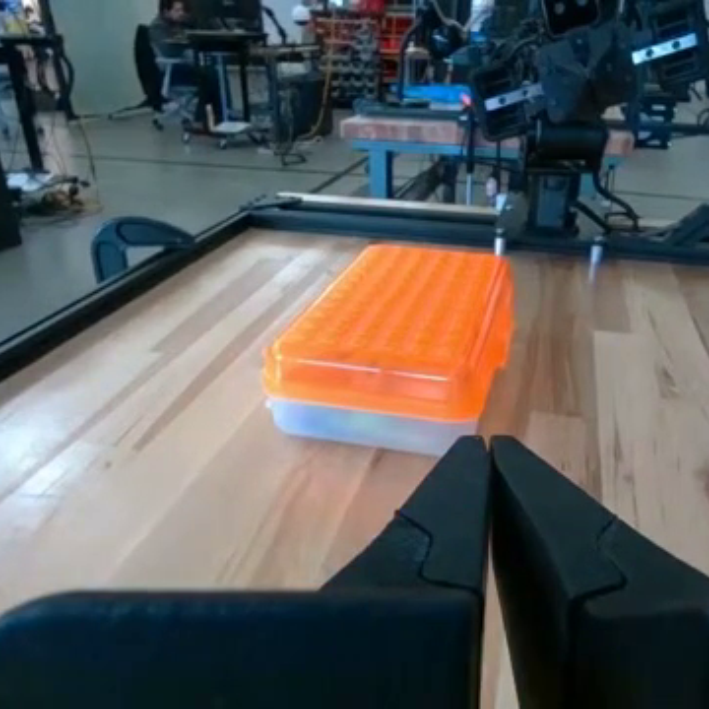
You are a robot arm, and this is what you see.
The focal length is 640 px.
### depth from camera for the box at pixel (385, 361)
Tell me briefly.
The box at pixel (385, 361) sits about 35.9 cm away.

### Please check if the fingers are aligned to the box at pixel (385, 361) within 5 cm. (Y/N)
N

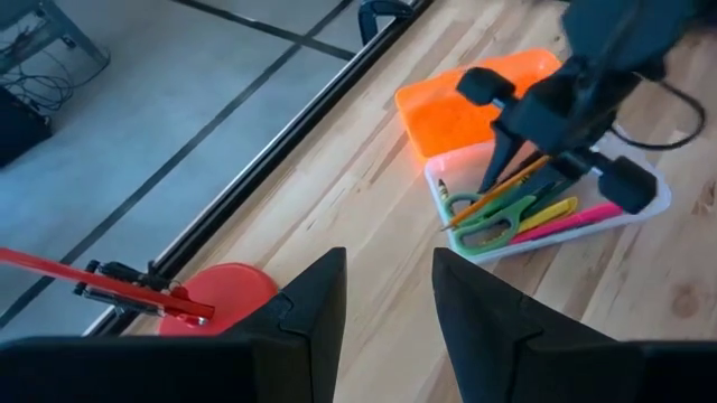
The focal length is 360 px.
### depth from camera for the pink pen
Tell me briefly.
The pink pen sits about 37.4 cm away.

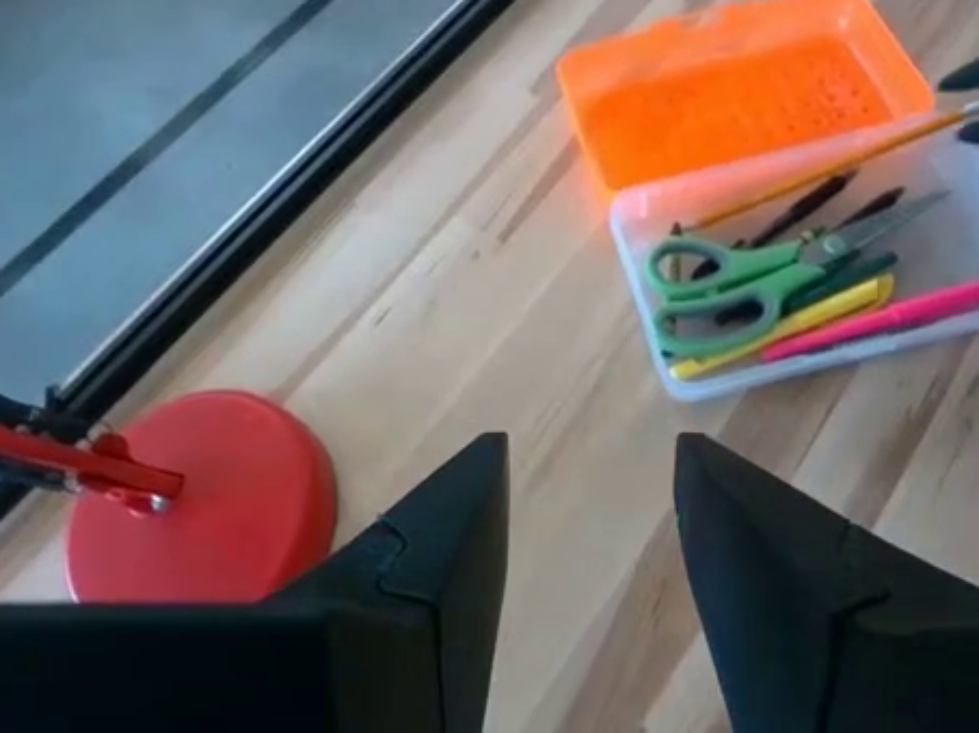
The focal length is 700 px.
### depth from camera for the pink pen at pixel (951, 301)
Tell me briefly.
The pink pen sits about 38.5 cm away.

